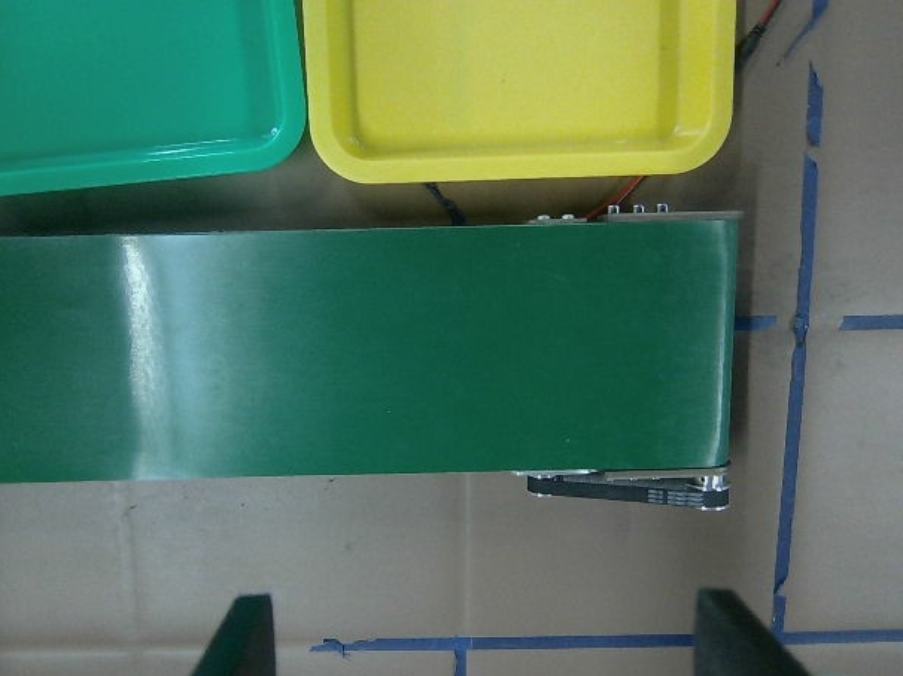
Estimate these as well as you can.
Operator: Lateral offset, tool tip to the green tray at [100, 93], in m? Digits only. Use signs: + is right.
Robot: -0.229
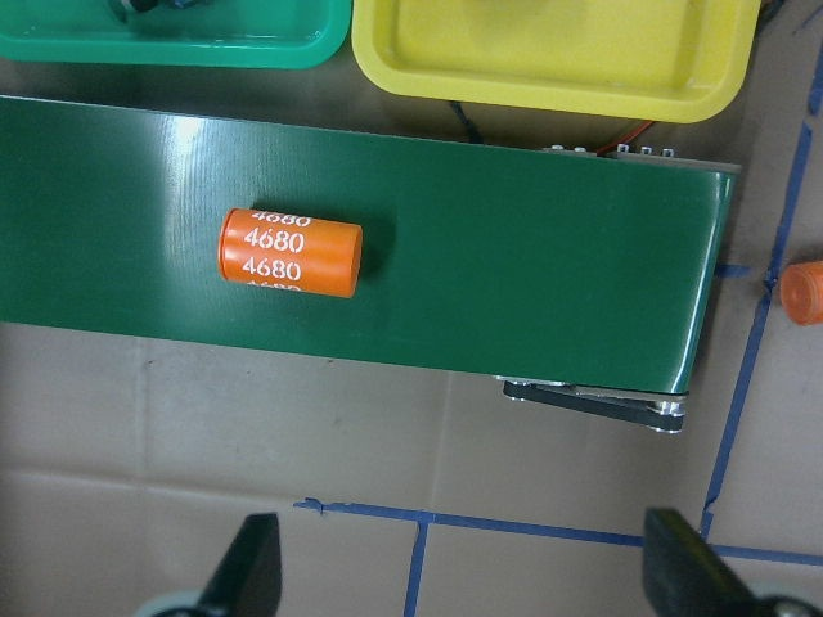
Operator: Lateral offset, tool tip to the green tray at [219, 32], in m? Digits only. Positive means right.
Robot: -0.152
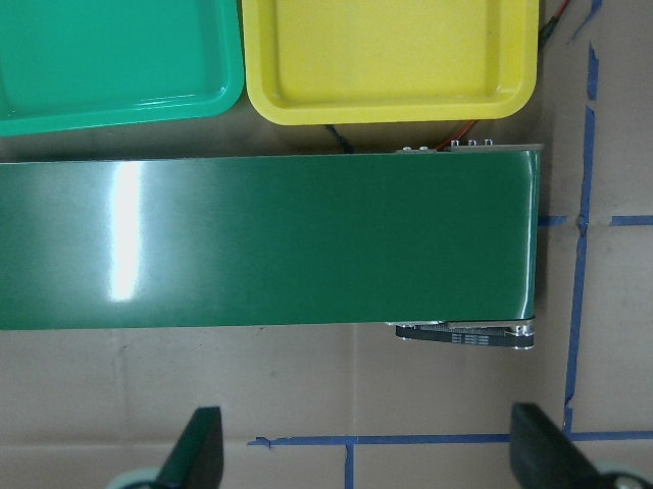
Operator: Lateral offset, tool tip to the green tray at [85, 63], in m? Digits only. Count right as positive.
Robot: -0.247
